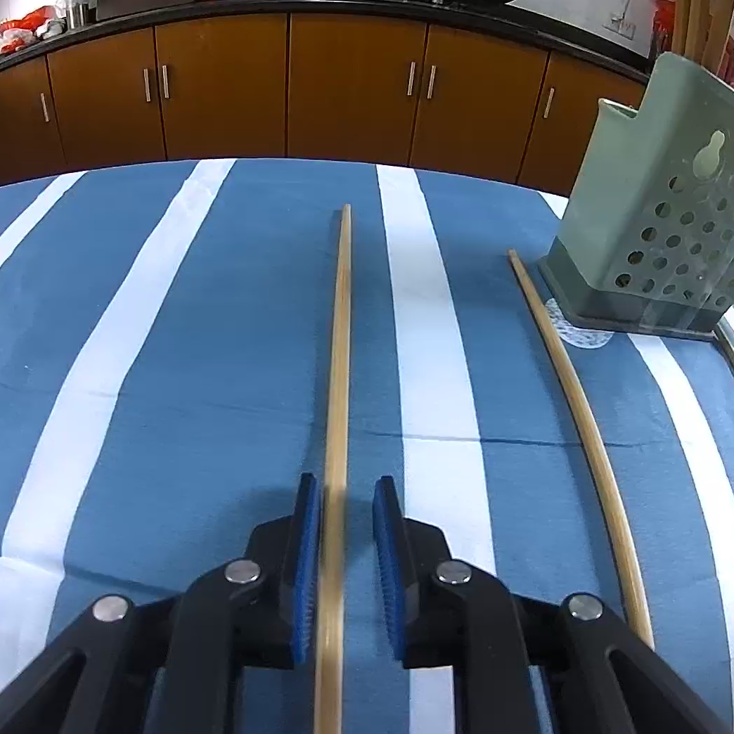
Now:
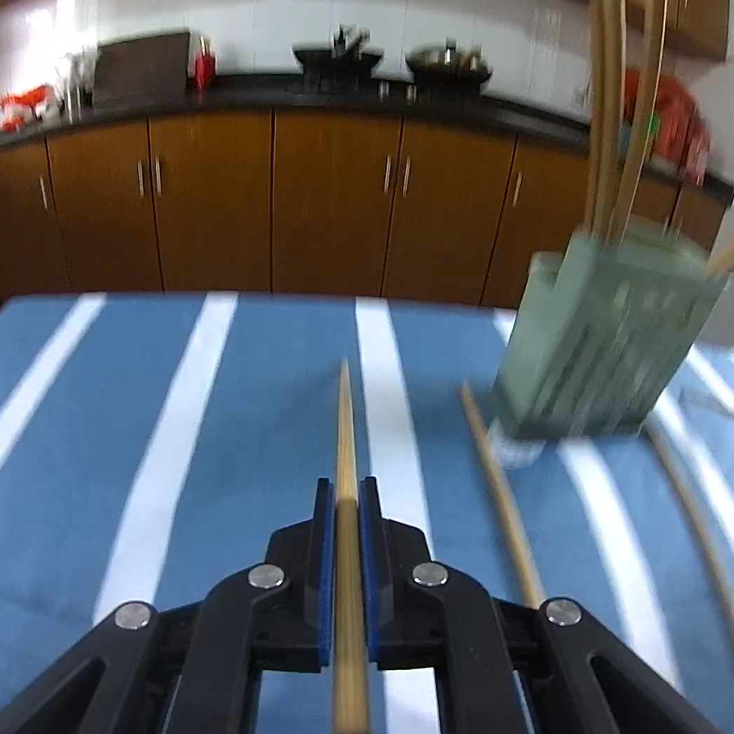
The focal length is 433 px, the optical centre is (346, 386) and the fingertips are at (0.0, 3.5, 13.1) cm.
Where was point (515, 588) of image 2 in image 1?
[595, 510]
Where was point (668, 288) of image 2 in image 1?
out of view
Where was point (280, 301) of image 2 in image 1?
[285, 161]
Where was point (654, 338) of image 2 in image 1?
out of view
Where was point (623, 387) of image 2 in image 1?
[707, 271]
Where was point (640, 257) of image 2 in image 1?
out of view
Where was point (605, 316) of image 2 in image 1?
[696, 169]
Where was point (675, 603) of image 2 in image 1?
out of view
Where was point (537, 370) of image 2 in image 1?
[613, 226]
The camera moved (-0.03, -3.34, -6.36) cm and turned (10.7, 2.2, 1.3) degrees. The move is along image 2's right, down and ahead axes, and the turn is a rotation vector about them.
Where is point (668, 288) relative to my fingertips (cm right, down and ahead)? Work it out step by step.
In image 1: out of view, so can't triangulate
Estimated depth: about 18.9 cm
Right of the camera: about 18.1 cm
Down from the camera: about -5.5 cm
Offset = (right, down, depth) - fingertips = (18.1, -5.5, 18.9) - (0.0, 3.5, 13.1) = (18.1, -9.0, 5.8) cm
If I closed now, would that point be between the fingertips? no
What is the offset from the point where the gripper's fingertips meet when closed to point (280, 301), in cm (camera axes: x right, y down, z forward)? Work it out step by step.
In image 1: (285, 161)
Lens distortion: too large to triangulate
Estimated depth: about 36.7 cm
Right of the camera: about -5.8 cm
Down from the camera: about -7.3 cm
Offset = (right, down, depth) - fingertips = (-5.8, -7.3, 36.7) - (0.0, 3.5, 13.1) = (-5.8, -10.8, 23.6) cm
If I closed now, would that point be between the fingertips? no
